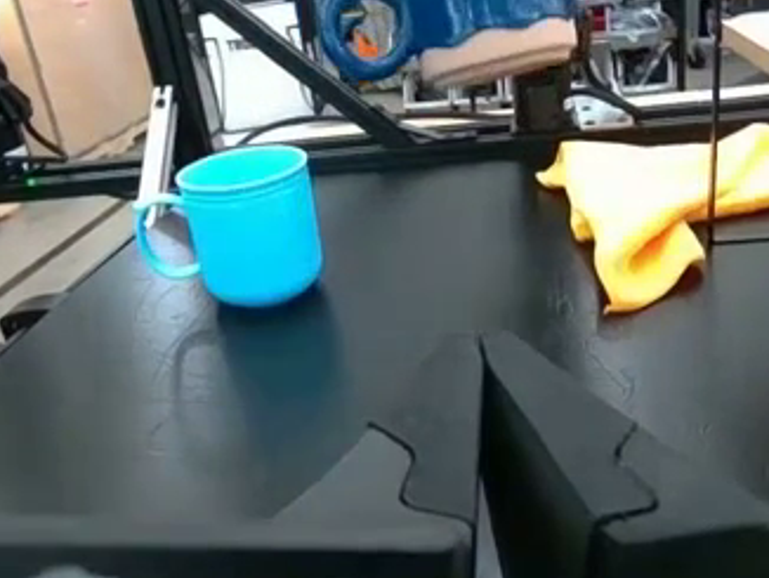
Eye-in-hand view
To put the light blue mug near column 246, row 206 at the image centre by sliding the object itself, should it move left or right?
right

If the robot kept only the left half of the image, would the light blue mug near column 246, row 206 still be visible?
yes

